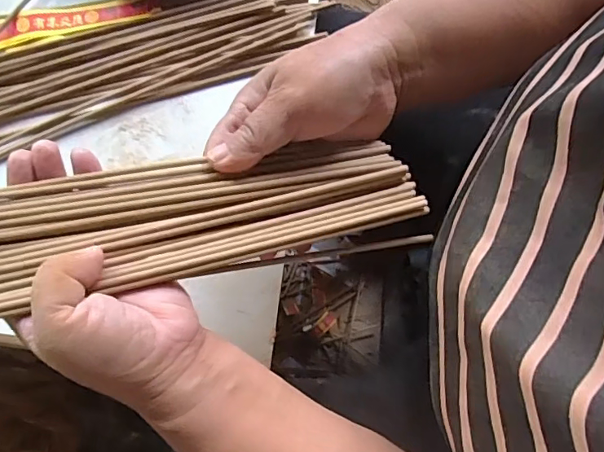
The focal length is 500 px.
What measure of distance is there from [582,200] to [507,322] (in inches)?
2.33

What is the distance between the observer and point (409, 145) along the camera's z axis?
1.428 feet

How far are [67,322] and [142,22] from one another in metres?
0.26

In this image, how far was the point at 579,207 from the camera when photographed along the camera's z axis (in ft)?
0.72

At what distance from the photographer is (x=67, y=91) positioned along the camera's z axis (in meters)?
0.36

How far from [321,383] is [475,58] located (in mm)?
244

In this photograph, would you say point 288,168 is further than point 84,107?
No

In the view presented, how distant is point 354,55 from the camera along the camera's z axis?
267 mm

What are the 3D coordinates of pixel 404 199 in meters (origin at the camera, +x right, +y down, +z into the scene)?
(0.055, -0.013, 0.281)

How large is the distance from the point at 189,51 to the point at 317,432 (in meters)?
0.28

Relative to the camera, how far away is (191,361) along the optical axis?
0.772ft

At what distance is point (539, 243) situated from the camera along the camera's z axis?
0.731 ft

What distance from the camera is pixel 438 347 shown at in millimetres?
250

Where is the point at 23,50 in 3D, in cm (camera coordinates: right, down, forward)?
(-20.4, -12.6, 35.8)

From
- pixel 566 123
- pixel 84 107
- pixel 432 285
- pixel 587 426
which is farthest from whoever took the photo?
pixel 84 107

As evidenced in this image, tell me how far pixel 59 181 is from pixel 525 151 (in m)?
0.22

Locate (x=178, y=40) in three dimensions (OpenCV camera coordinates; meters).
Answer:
(-0.093, -0.135, 0.376)

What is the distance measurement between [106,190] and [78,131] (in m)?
0.13

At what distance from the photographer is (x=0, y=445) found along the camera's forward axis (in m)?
0.58

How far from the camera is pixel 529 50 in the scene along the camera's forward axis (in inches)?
11.89

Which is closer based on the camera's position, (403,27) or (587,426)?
(587,426)

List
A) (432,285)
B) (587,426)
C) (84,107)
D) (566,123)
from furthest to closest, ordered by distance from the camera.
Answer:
(84,107) > (432,285) > (566,123) > (587,426)
